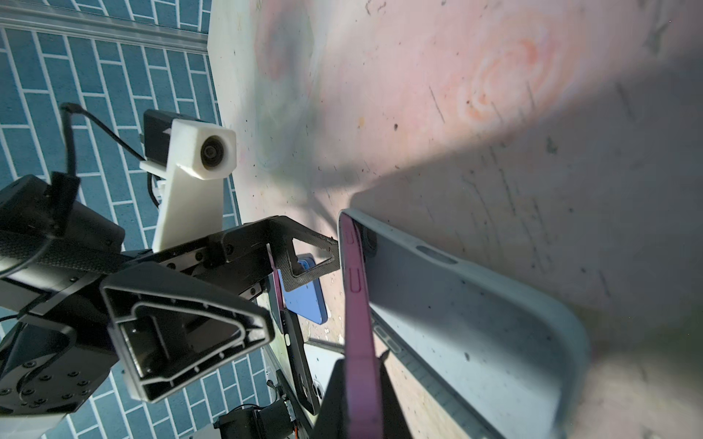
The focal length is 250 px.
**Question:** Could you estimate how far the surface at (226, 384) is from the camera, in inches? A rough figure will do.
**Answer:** Around 29 in.

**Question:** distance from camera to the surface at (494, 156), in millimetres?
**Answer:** It's 95 mm away.

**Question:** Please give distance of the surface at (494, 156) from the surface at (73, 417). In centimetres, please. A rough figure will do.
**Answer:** 94 cm or so.

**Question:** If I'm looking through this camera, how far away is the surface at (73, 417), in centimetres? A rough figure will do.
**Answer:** Its depth is about 56 cm.

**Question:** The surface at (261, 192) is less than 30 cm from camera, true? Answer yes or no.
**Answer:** no

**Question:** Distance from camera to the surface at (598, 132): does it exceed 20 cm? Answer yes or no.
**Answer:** no

